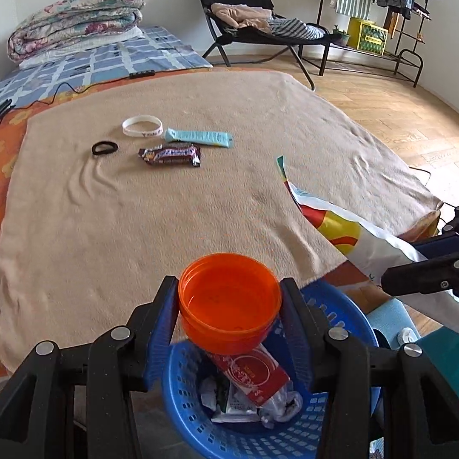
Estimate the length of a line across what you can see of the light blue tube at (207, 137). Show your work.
Actual span ≈ 10.2 cm
Edge pixels: (164, 134), (232, 140)
Apparent span = sqrt((232 - 164)^2 + (140 - 134)^2) = 68 px
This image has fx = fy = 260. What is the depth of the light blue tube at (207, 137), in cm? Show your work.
Distance from the camera = focal length * actual span / apparent span = 260 * 10.2 / 68 = 39.0 cm
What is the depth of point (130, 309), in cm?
21.5
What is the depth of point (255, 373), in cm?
37.1
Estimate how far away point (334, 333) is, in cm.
7.4
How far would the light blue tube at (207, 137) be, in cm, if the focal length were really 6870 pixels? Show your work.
Distance from the camera = focal length * actual span / apparent span = 6870 * 10.2 / 68 = 1030.5 cm
